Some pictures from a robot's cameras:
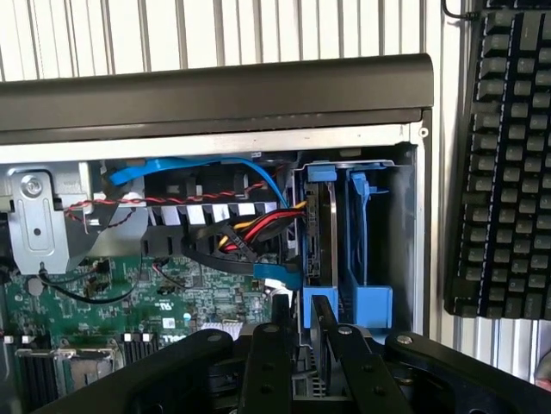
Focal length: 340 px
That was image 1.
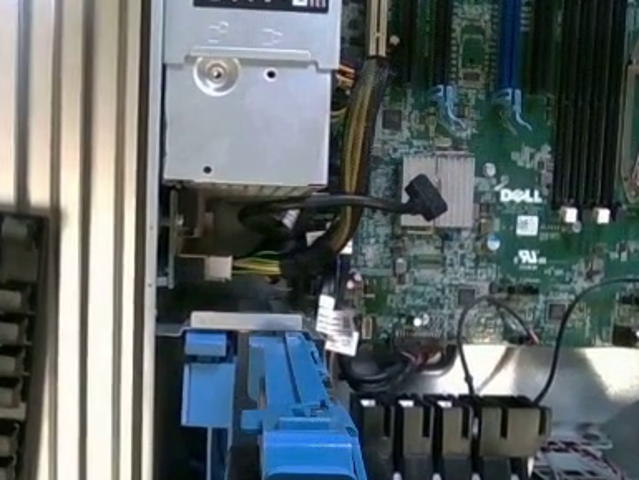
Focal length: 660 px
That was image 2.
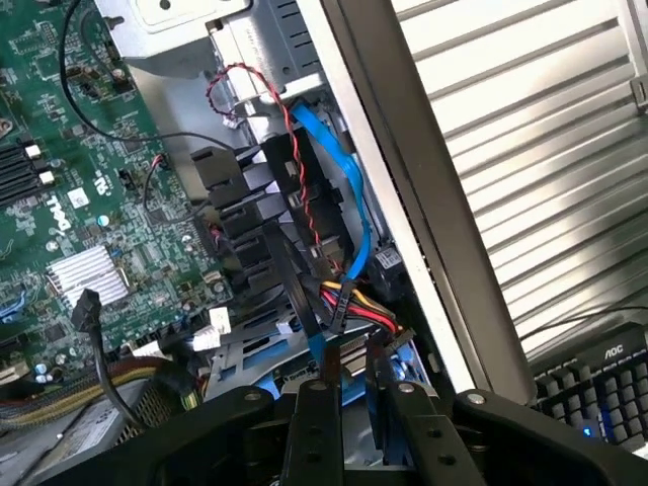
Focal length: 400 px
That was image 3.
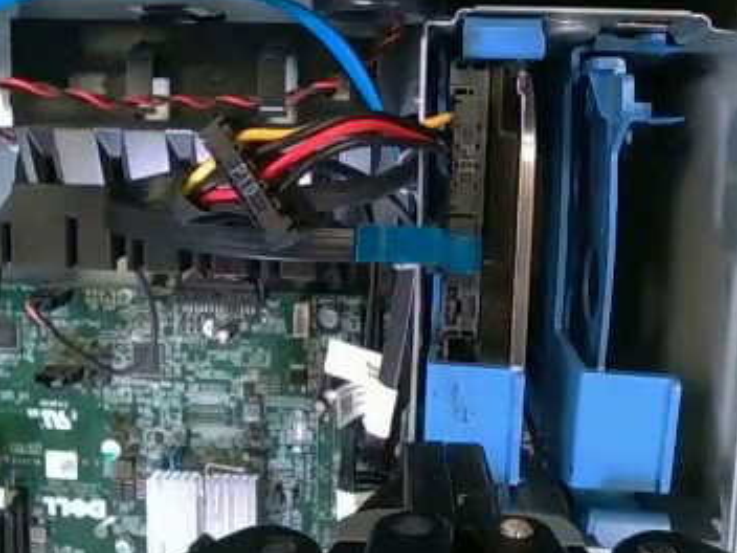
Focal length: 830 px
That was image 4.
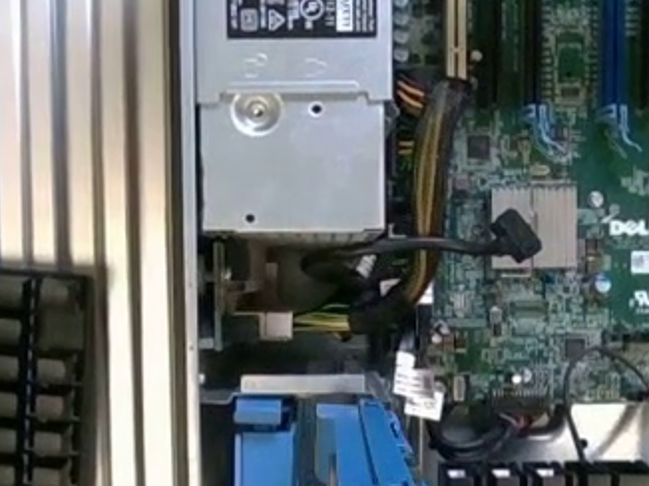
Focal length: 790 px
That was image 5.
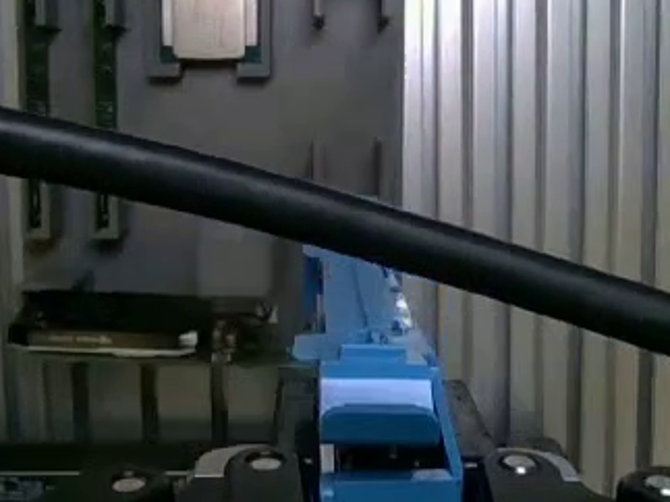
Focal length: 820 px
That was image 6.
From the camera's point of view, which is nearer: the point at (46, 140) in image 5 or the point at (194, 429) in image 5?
The point at (194, 429) in image 5 is nearer the lens.
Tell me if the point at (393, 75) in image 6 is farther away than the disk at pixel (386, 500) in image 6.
Yes
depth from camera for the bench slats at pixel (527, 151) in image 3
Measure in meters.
Depth: 0.405 m.
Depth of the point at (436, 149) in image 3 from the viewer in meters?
Looks like 0.199 m.
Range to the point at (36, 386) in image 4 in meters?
The camera is 0.339 m from the point at (36, 386) in image 4.
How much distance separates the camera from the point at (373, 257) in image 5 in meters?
The camera is 0.425 m from the point at (373, 257) in image 5.
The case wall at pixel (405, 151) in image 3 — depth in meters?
It's about 0.196 m away.
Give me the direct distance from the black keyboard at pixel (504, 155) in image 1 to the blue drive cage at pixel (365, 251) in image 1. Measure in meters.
About 0.191 m, straight-line.
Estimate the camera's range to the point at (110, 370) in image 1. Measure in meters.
0.380 m.
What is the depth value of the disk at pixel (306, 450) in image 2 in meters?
Around 0.118 m.
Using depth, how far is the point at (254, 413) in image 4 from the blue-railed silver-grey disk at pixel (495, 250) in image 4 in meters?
Best guess: 0.179 m.
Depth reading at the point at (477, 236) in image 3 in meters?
It's about 0.209 m away.
